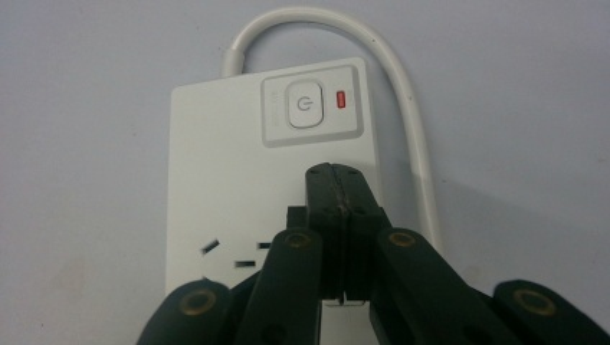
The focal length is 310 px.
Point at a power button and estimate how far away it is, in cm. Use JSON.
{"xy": [305, 108], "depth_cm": 11.6}
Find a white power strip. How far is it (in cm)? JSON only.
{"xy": [265, 124], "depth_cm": 12.0}
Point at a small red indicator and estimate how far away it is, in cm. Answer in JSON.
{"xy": [340, 92], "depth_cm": 11.5}
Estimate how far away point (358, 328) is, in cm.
9.3
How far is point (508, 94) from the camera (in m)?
0.13
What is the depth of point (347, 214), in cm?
7.5
